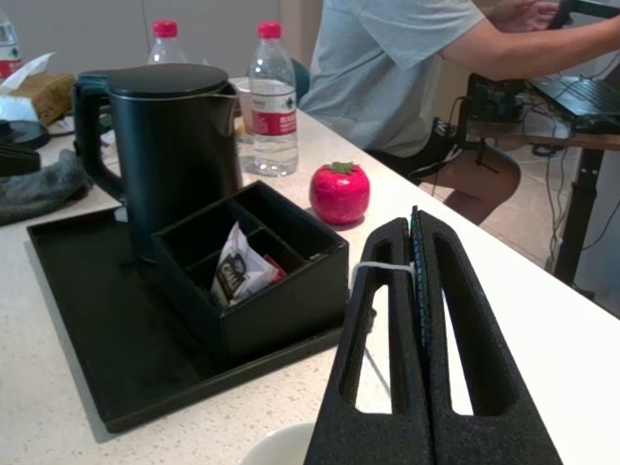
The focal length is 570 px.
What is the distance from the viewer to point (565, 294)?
1.839 feet

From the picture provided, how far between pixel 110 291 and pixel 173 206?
107mm

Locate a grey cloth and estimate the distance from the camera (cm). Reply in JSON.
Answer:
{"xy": [18, 192], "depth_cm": 78.3}

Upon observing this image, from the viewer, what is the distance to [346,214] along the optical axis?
69.9 centimetres

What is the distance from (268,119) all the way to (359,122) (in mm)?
616

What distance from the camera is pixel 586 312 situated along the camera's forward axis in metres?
0.532

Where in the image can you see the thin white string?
[378,265]

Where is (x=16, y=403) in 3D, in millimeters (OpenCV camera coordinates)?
(-229, 135, 466)

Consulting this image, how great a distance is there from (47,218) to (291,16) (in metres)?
1.877

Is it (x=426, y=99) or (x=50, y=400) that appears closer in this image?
(x=50, y=400)

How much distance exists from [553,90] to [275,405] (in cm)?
129.7

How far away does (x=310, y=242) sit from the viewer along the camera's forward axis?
52.2 cm

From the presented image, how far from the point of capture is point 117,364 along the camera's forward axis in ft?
1.624

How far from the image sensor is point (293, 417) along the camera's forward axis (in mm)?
434

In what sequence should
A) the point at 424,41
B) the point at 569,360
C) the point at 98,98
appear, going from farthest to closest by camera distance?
the point at 424,41
the point at 98,98
the point at 569,360

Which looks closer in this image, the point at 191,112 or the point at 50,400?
the point at 50,400

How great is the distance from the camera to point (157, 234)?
57.4 cm

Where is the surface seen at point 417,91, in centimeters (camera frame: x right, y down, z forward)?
(25.8, -33.4, 134.7)

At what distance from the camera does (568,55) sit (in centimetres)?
109.5

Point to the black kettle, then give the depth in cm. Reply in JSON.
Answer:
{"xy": [173, 143], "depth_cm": 57.8}

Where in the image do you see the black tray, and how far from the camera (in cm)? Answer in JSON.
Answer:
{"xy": [90, 351], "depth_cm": 51.3}
